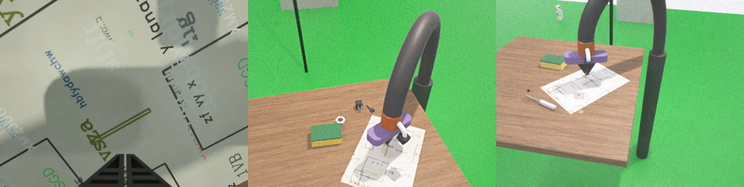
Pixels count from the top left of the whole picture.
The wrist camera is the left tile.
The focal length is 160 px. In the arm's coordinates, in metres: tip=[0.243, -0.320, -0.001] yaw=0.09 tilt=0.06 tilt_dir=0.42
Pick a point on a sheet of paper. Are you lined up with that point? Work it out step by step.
Sheet of paper: at (124, 90)
Where the gripper would land: (122, 128)
Offset right in the picture: about 0.001 m
Offset up in the picture: about 0.030 m
Picture right, in the arm's axes = (cos(yaw), sin(yaw)) = (cos(0.09), sin(0.09)) = (0.996, 0.090)
Picture up, in the arm's axes = (-sin(yaw), cos(yaw)) = (-0.090, 0.996)
Move = offset right * picture right + offset up * picture up = 0.001 * (0.996, 0.090) + 0.030 * (-0.090, 0.996) = (-0.002, 0.030) m
Goal = tip + move = (0.243, -0.320) + (-0.002, 0.030) = (0.241, -0.290) m
Distance to move = sqrt((-0.002)^2 + 0.030^2) = 0.030 m
Lined up (within 0.02 m)? 0.030 >= 0.02, so no
